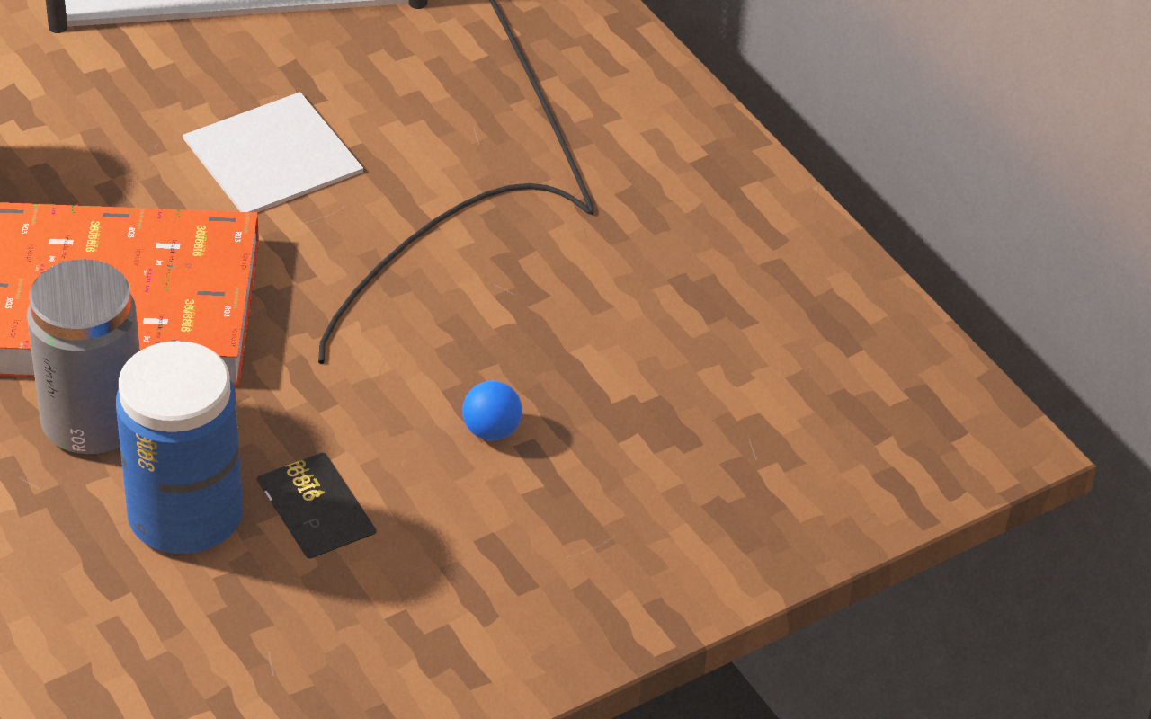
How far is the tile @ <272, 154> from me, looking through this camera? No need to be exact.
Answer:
2.5 metres
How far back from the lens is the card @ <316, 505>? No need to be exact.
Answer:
2.3 metres
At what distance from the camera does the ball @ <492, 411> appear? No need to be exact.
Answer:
2.3 metres
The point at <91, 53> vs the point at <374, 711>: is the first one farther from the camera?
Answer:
Yep
